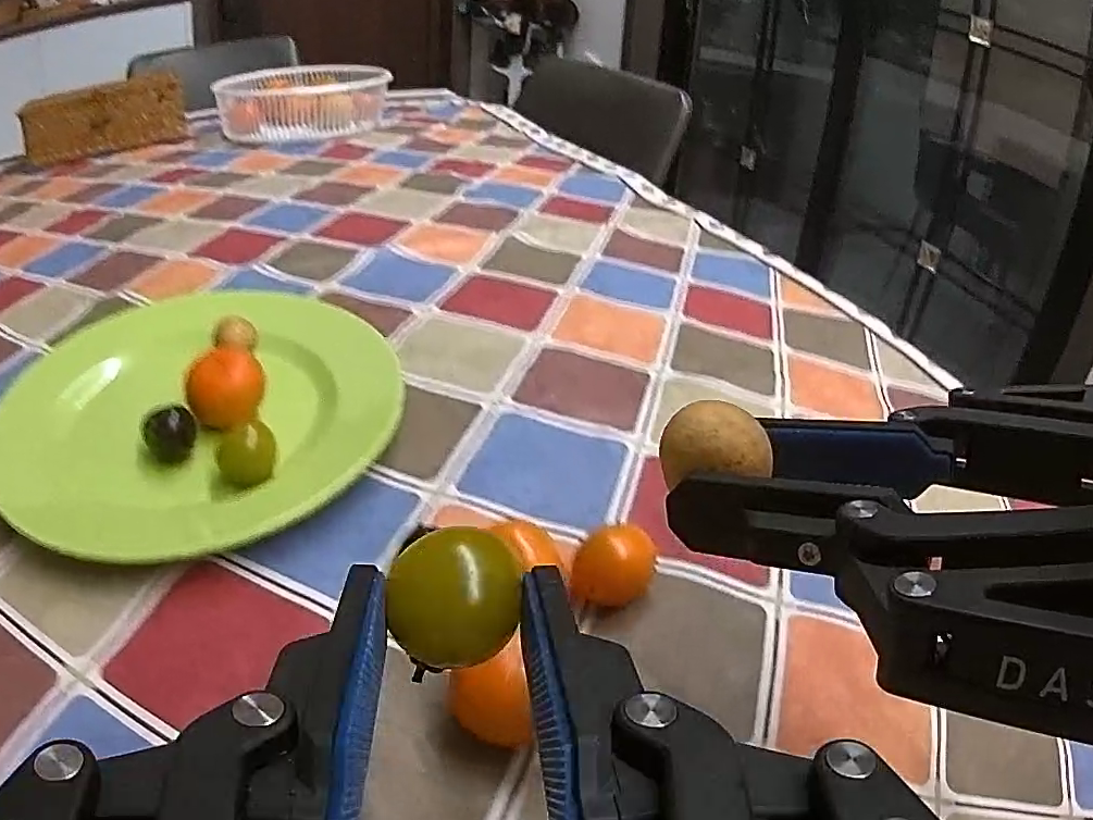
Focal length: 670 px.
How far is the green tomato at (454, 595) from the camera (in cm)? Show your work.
Physical size ≈ 2.7 cm
Endpoints: (454, 527), (454, 669)
Size in the image = 669 - 527 = 142 px
Depth = focal length × physical size / size in the image = 670 × 2.7 / 142 = 12.7 cm
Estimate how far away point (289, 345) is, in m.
0.372
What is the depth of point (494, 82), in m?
2.154
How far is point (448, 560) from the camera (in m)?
0.120
